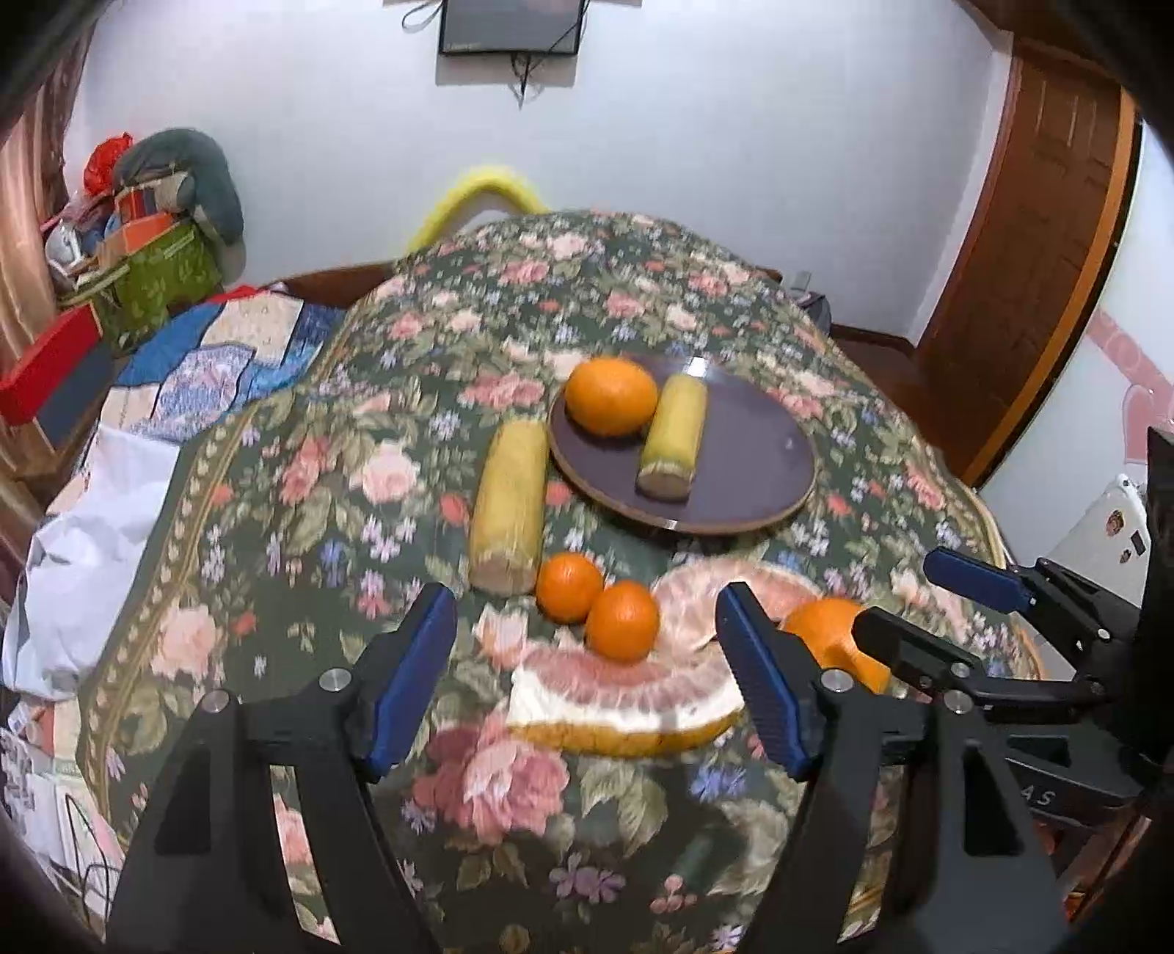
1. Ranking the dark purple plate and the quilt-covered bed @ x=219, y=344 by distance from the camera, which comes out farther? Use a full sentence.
From the camera's viewpoint, the farther of the dark purple plate and the quilt-covered bed is the quilt-covered bed.
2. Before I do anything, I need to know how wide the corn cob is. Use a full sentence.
A gripper closing on the corn cob needs an opening of about 0.034 metres.
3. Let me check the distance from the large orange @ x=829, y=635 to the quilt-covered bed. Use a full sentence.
The real-world distance between the large orange and the quilt-covered bed is approximately 0.965 metres.
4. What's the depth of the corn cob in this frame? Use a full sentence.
From where the picture was taken, the corn cob is about 0.278 metres away.
